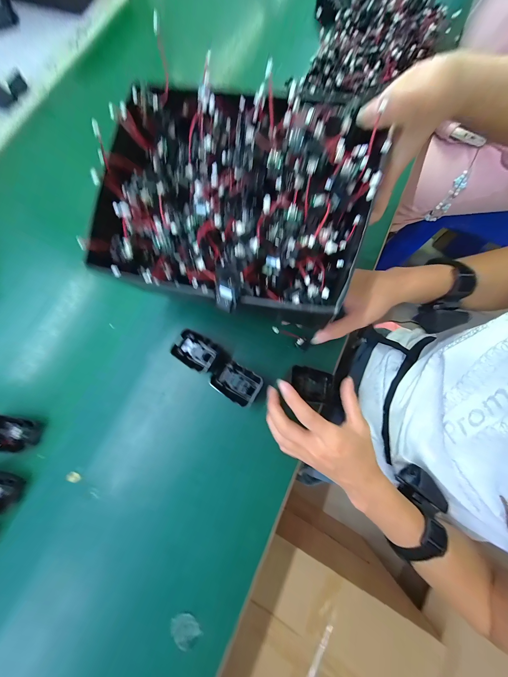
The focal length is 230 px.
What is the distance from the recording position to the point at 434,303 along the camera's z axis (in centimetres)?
31.8

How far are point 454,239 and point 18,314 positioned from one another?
64.91 inches

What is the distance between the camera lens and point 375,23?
381 millimetres

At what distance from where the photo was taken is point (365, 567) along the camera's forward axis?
68.1cm

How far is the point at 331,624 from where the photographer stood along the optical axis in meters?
0.54

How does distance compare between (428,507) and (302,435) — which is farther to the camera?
(428,507)

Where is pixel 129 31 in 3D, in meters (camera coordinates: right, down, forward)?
(-0.278, -0.691, 0.526)

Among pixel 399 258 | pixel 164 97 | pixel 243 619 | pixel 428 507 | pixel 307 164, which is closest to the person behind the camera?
pixel 307 164

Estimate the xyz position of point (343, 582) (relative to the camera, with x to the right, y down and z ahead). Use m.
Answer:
(0.208, 0.570, 0.547)

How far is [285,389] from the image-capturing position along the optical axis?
265mm

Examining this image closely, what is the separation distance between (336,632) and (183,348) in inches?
29.99

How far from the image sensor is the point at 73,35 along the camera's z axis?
49.1 cm

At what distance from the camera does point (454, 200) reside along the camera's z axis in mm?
519

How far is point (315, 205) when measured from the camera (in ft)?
0.67

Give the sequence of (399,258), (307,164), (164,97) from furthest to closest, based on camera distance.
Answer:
1. (399,258)
2. (164,97)
3. (307,164)

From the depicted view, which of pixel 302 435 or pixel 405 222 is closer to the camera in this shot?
pixel 302 435

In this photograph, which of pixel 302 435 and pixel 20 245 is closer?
pixel 302 435

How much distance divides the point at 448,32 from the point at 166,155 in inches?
21.53

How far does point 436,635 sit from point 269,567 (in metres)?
0.44

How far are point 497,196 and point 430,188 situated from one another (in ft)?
0.43

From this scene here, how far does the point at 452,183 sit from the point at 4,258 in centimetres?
97.9

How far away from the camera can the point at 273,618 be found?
0.54 meters

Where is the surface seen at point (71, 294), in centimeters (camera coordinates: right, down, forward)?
(-28.5, -6.9, 36.7)
